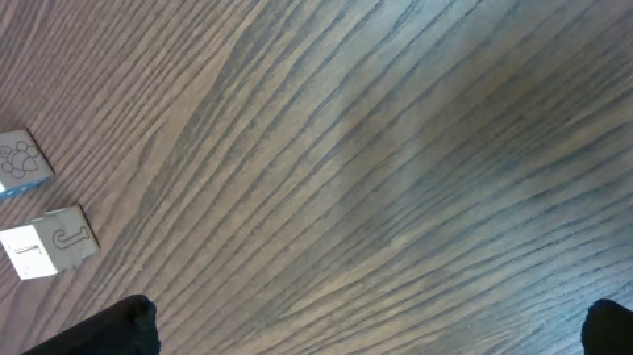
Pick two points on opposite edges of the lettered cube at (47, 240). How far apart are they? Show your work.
Actual span ≈ 3.1 cm
Edges: (39, 218), (60, 271)
Apparent span = sqrt((60 - 39)^2 + (271 - 218)^2) = 57 px
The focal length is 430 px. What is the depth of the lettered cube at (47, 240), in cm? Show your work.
Distance from the camera = focal length * actual span / apparent span = 430 * 3.1 / 57 = 23.4 cm
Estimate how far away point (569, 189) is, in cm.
17.8
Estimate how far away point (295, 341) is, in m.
0.242
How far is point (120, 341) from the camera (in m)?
0.081
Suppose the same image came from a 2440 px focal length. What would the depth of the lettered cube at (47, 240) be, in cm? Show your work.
Distance from the camera = focal length * actual span / apparent span = 2440 * 3.1 / 57 = 132.7 cm
